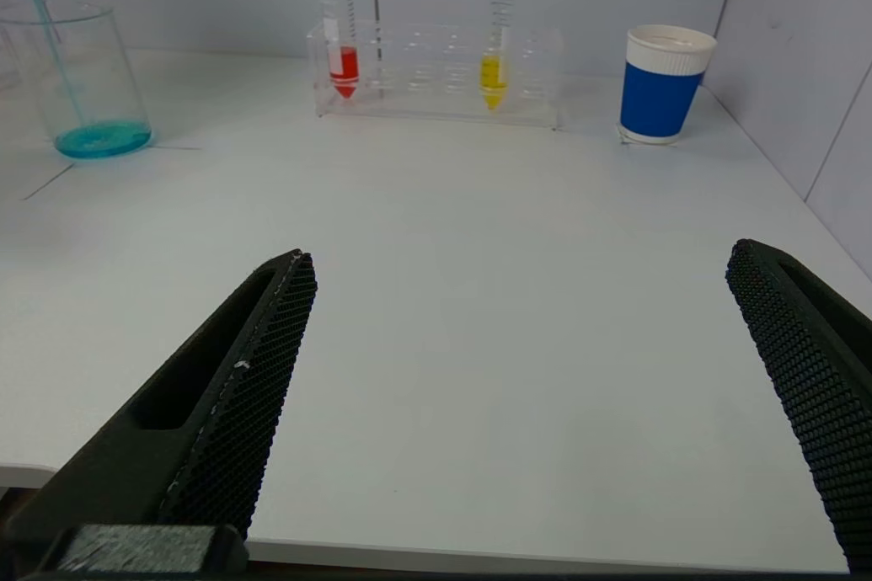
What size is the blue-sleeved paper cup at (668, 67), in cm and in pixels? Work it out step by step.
Actual span ~ 11.0 cm
Edge pixels: (661, 143), (673, 26)
Span in pixels = sqrt((673 - 661)**2 + (143 - 26)**2) = 118 px
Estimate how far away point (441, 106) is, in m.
0.540
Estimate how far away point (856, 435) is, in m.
0.083
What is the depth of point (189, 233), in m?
0.364
